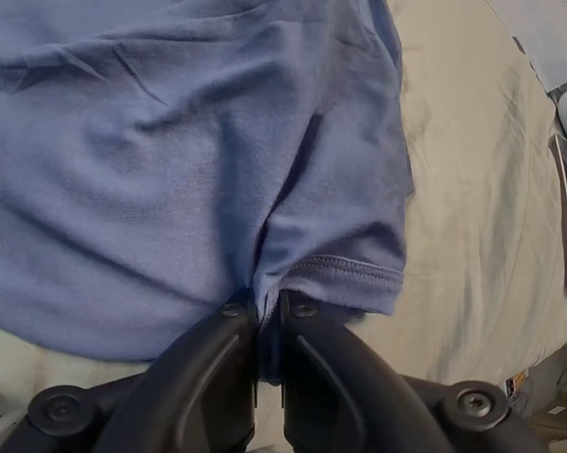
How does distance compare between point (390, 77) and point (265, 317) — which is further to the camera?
point (390, 77)

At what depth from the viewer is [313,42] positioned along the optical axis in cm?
11.5

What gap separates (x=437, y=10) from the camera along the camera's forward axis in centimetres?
19.4

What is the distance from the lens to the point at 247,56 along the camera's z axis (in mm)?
116

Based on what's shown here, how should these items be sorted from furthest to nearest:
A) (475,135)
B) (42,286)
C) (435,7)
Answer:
(435,7), (475,135), (42,286)

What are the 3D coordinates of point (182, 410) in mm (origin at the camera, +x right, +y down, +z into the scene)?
(-21, 41, 52)

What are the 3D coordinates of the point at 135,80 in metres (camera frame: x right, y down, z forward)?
(-0.075, -0.071, 0.115)

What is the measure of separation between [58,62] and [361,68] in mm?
168

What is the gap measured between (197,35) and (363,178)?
0.366 feet

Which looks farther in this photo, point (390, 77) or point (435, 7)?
point (435, 7)

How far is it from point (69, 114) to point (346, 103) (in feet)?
0.460

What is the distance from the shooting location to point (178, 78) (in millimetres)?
118

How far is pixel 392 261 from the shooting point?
0.408ft

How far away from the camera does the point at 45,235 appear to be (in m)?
0.097

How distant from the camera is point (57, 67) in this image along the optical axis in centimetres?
10.1

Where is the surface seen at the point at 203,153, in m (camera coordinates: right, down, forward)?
(-0.034, -0.031, 0.115)

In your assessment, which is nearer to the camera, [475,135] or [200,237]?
[200,237]

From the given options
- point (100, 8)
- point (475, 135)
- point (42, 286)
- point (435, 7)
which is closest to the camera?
point (42, 286)

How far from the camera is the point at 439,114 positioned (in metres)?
0.159

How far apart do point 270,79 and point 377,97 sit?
0.198ft

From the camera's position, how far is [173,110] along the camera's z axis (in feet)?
0.368

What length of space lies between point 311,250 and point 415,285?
0.215 feet

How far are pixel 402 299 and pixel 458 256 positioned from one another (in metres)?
0.046
